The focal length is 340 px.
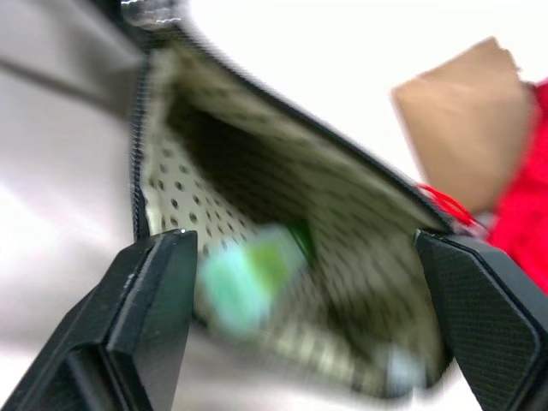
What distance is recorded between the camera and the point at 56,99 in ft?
0.510

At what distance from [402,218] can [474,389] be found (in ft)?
0.150

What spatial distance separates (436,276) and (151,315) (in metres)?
0.071

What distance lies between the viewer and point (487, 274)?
70 millimetres

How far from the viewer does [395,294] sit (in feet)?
0.359

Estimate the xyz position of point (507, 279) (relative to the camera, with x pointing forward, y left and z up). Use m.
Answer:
(0.067, -0.047, -0.015)

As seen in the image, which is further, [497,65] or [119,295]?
[497,65]

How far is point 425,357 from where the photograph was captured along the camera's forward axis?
100 millimetres

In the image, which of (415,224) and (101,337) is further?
(415,224)

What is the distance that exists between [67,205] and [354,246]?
4.57 inches

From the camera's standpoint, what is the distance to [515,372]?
62 mm

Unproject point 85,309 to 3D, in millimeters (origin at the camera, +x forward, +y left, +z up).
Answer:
(61, 33, -19)

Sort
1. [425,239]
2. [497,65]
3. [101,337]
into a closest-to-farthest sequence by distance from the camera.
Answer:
1. [101,337]
2. [425,239]
3. [497,65]

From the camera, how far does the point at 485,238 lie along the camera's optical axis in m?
0.375

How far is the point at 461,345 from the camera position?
0.078 meters

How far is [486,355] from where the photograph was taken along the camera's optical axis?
6.9 centimetres

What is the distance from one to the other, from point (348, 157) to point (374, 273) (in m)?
0.045

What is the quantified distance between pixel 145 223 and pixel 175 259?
29mm

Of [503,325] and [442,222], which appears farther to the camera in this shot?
[442,222]

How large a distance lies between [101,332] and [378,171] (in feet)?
0.256

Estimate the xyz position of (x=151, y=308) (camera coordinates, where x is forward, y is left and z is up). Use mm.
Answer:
(62, 22, -19)

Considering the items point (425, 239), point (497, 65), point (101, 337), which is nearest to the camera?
point (101, 337)

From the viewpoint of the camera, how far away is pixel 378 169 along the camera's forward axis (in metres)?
0.096
